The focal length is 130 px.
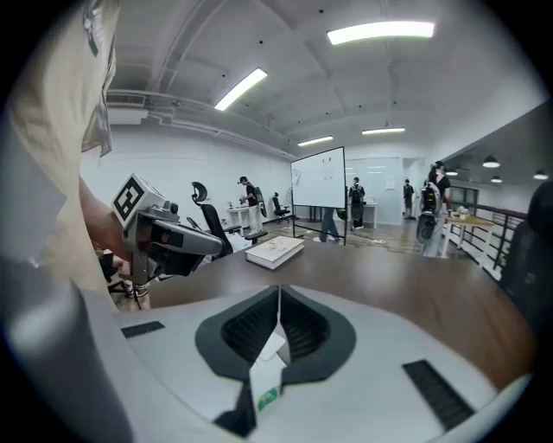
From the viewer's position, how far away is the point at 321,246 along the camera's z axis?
2.242ft

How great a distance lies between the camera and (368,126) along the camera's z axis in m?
3.510

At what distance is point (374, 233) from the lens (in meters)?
3.071

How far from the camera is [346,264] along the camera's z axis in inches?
19.02

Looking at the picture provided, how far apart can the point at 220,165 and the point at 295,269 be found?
3.848 m

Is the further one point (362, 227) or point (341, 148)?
point (362, 227)

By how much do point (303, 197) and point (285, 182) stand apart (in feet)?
11.711

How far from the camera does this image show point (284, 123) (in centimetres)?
407.2

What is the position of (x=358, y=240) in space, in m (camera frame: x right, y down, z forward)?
(1.820, 0.421, 2.754)

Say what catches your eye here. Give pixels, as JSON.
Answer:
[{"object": "pack", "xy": [266, 371]}]

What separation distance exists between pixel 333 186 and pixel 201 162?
3238 mm

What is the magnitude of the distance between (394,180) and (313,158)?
140.03 inches

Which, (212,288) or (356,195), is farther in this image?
(356,195)

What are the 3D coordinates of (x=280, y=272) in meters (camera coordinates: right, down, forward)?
(0.003, 0.189, 0.466)

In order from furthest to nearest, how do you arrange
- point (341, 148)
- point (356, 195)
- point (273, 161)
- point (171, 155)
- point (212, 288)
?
point (273, 161) → point (356, 195) → point (171, 155) → point (341, 148) → point (212, 288)

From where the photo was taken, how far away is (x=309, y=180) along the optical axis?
222.9 cm

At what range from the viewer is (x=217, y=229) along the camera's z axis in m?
1.041

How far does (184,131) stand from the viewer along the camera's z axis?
247.1 cm
